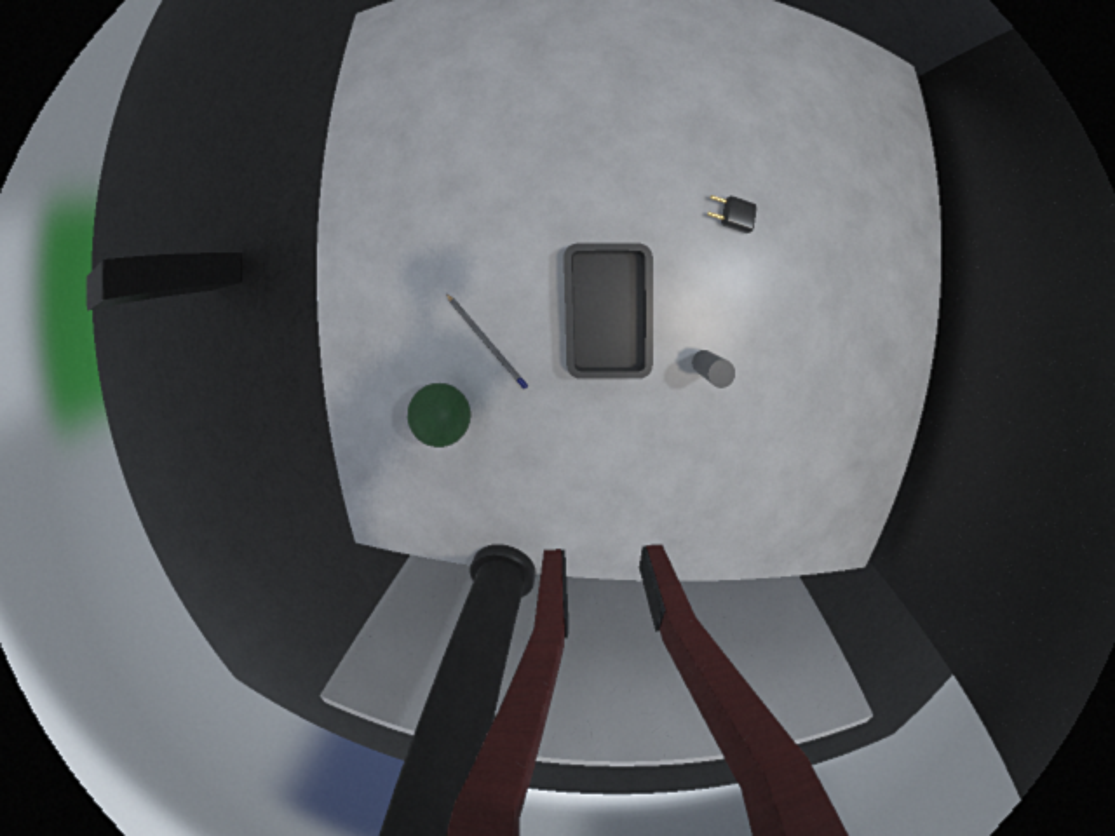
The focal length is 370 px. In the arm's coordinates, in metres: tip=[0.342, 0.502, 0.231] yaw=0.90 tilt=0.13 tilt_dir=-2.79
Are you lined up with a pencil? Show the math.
Pencil: at (486, 342)
Spot straight below the gripper: (598, 375)
Error right in the picture ≈ -0.116 m
Error up in the picture ≈ 0.032 m
Picture right, in the arm's axes = (cos(yaw), sin(yaw)) = (cos(0.90), sin(0.90)) = (0.622, 0.783)
Picture up, in the arm's axes = (-sin(yaw), cos(yaw)) = (-0.783, 0.622)
Move = error right × picture right + error up × picture up = -0.116 × (0.622, 0.783) + 0.032 × (-0.783, 0.622) = (-0.097, -0.071) m
Target = tip + move = (0.342, 0.502) + (-0.097, -0.071) = (0.245, 0.431) m
Length of the move = √((-0.097)² + (-0.071)²) = 0.120 m
Lined up (within 0.02 m)? 0.120 ≥ 0.02, so no
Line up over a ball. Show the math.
Ball: at (439, 415)
Spot straight below the gripper: (598, 375)
Error right in the picture ≈ -0.152 m
Error up in the picture ≈ -0.031 m
Picture right, in the arm's axes = (cos(yaw), sin(yaw)) = (cos(0.90), sin(0.90)) = (0.622, 0.783)
Picture up, in the arm's axes = (-sin(yaw), cos(yaw)) = (-0.783, 0.622)
Move = error right × picture right + error up × picture up = -0.152 × (0.622, 0.783) + (-0.031) × (-0.783, 0.622) = (-0.070, -0.138) m
Target = tip + move = (0.342, 0.502) + (-0.070, -0.138) = (0.272, 0.364) m
Length of the move = √((-0.070)² + (-0.138)²) = 0.155 m
Lined up already (within 0.02 m)? 0.155 ≥ 0.02, so no
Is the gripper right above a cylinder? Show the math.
Cylinder: at (713, 368)
Spot straight below the gripper: (598, 375)
Error right in the picture ≈ 0.104 m
Error up in the picture ≈ 0.016 m
Picture right, in the arm's axes = (cos(yaw), sin(yaw)) = (cos(0.90), sin(0.90)) = (0.622, 0.783)
Picture up, in the arm's axes = (-sin(yaw), cos(yaw)) = (-0.783, 0.622)
Move = error right × picture right + error up × picture up = 0.104 × (0.622, 0.783) + 0.016 × (-0.783, 0.622) = (0.052, 0.091) m
Target = tip + move = (0.342, 0.502) + (0.052, 0.091) = (0.394, 0.593) m
Length of the move = √(0.052² + 0.091²) = 0.105 m
Lined up (within 0.02 m)? 0.105 ≥ 0.02, so no
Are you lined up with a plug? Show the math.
Plug: at (736, 213)
Spot straight below the gripper: (598, 375)
Error right in the picture ≈ 0.141 m
Error up in the picture ≈ 0.170 m
Picture right, in the arm's axes = (cos(yaw), sin(yaw)) = (cos(0.90), sin(0.90)) = (0.622, 0.783)
Picture up, in the arm's axes = (-sin(yaw), cos(yaw)) = (-0.783, 0.622)
Move = error right × picture right + error up × picture up = 0.141 × (0.622, 0.783) + 0.170 × (-0.783, 0.622) = (-0.045, 0.216) m
Target = tip + move = (0.342, 0.502) + (-0.045, 0.216) = (0.297, 0.718) m
Length of the move = √((-0.045)² + 0.216²) = 0.221 m
Lined up (within 0.02 m)? 0.221 ≥ 0.02, so no
